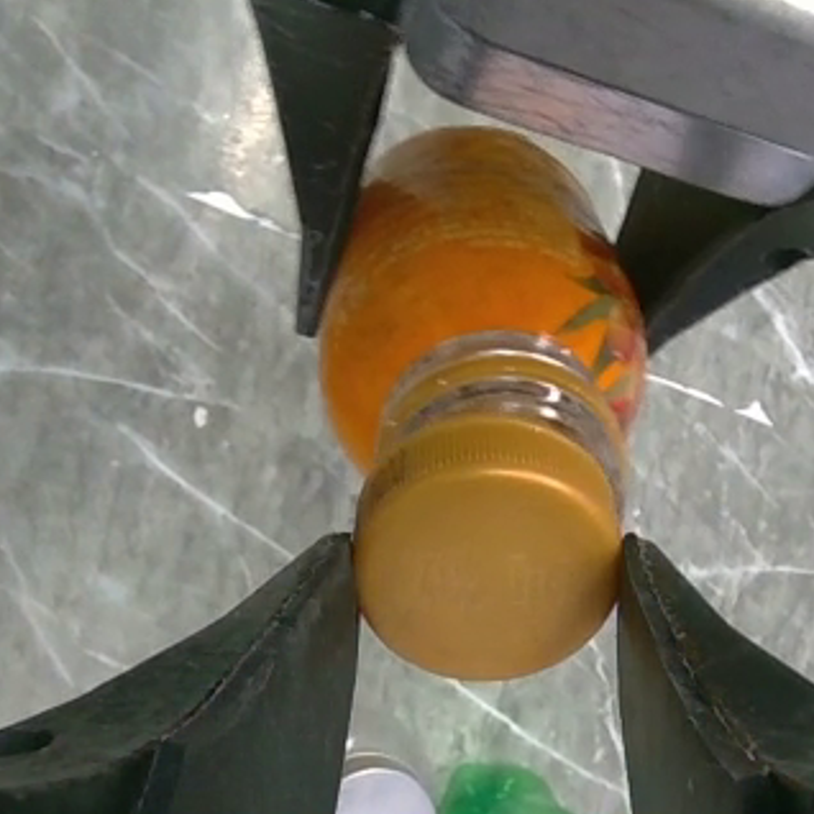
6.5 centimetres of clearance, enough for the cap located at (x=487, y=531)?
=> yes
